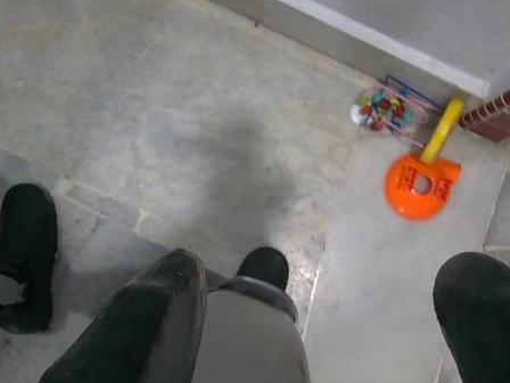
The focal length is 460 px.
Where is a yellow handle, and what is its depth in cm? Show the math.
Location: (450, 116)
Edge pixels: (425, 163), (460, 97)
Span in pixels = sqrt((460 - 425)**2 + (163 - 97)**2) = 75 px
Actual span ~ 8.4 cm
Distance = focal length * actual span / span in pixels = 460 * 8.4 / 75 = 51.5 cm
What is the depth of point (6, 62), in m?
0.606
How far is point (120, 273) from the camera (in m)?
0.623
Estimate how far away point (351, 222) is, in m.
0.626
